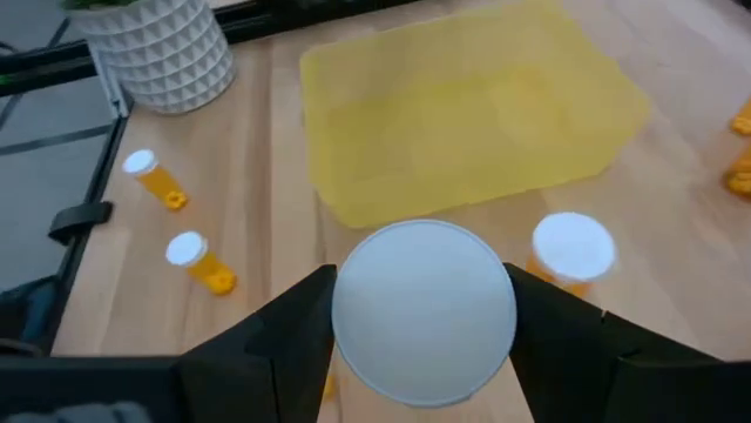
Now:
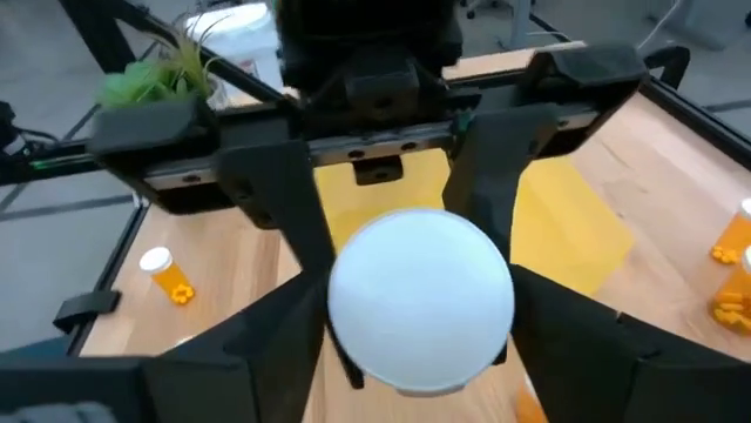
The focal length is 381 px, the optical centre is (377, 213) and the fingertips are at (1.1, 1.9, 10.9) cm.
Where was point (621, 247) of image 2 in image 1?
[635, 122]
